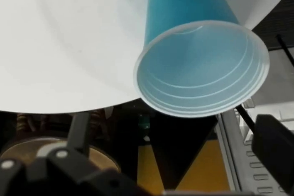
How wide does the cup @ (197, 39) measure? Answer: 81 millimeters
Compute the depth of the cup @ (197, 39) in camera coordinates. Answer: 278 millimeters
